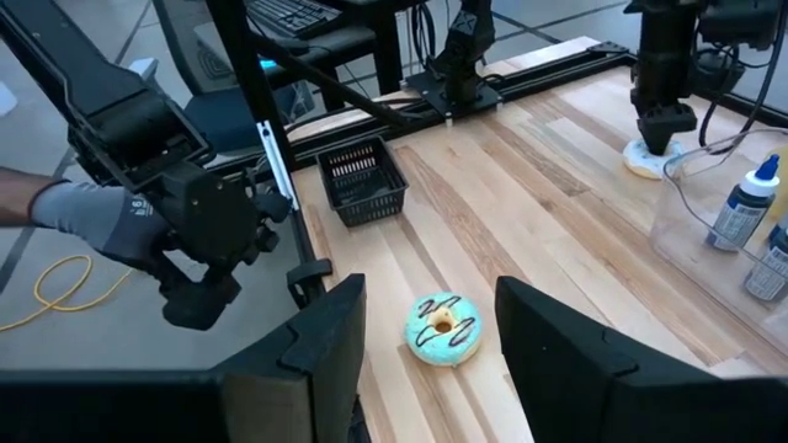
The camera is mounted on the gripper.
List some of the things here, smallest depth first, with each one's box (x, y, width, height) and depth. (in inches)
gray glove: [31, 182, 138, 90], 11.6 in
blue frosted donut: [405, 293, 78, 74], 16.9 in
clear plastic bin: [650, 137, 138, 217], 21.7 in
black plastic basket: [318, 138, 91, 90], 25.9 in
office chair: [153, 0, 161, 154], 71.9 in

